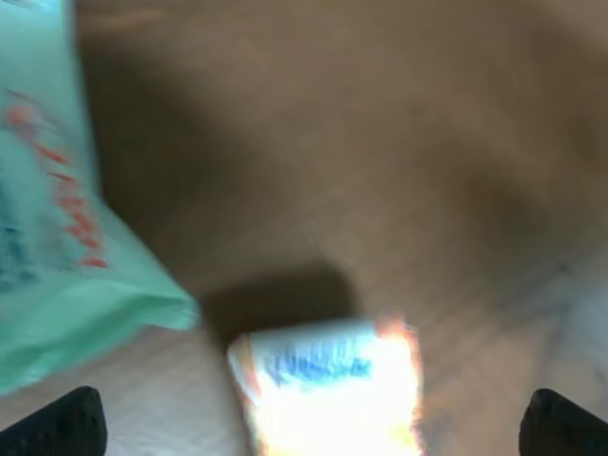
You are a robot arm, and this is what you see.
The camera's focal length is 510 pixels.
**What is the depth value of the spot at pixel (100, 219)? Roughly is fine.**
Roughly 0.13 meters

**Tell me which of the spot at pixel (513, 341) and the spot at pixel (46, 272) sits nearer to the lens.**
The spot at pixel (46, 272)

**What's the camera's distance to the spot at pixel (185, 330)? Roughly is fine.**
Roughly 0.16 meters

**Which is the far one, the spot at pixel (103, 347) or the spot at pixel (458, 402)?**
The spot at pixel (458, 402)

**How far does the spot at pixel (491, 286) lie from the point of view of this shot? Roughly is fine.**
Roughly 0.22 meters

